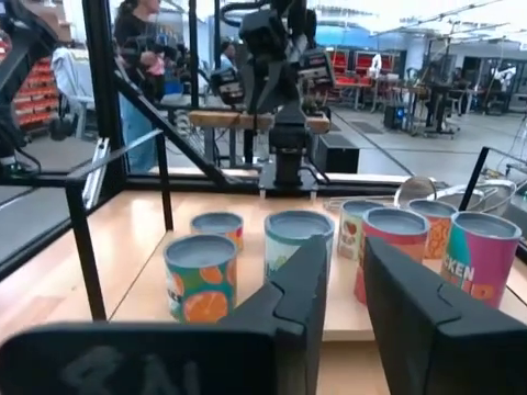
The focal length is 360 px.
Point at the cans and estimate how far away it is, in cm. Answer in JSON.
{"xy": [201, 275], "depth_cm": 29.8}
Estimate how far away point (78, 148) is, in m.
2.902
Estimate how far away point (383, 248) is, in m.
0.096
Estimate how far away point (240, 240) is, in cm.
43.4
